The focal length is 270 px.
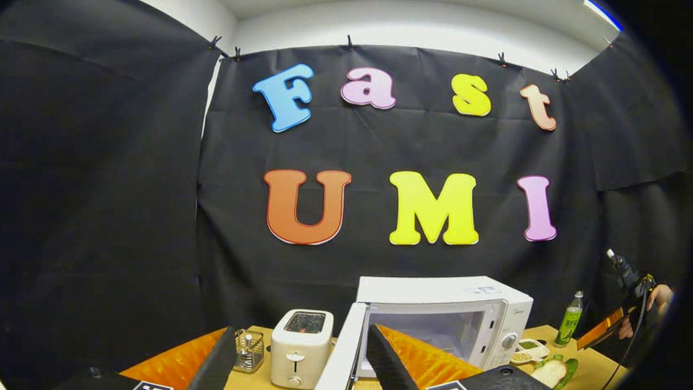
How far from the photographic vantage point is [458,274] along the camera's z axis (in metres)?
0.839

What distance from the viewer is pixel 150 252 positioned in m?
0.632

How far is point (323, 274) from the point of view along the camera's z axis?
2.772 feet

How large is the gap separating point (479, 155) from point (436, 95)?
1.077 feet

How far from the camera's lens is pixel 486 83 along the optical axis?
0.999 m

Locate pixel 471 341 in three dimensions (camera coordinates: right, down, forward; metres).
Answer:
(0.301, 0.360, 0.462)

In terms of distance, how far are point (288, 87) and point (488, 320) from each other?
1131 mm

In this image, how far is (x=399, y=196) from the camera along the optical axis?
3.000 feet

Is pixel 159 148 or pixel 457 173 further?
pixel 457 173

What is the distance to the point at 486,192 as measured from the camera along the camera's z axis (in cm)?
90.1

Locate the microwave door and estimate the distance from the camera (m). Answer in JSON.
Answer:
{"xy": [333, 387], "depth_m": 0.186}

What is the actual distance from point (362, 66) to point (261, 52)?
487 mm

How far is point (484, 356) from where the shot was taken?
0.426 meters

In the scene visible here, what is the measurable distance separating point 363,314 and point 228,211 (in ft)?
2.213

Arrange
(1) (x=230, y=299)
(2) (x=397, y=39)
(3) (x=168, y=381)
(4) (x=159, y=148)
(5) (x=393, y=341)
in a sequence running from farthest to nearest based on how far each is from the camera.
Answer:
1. (2) (x=397, y=39)
2. (1) (x=230, y=299)
3. (4) (x=159, y=148)
4. (5) (x=393, y=341)
5. (3) (x=168, y=381)

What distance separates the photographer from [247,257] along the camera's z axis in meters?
0.844

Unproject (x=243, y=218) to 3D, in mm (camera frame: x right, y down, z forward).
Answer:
(-362, 91, 873)

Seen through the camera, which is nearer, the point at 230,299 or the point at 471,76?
the point at 230,299
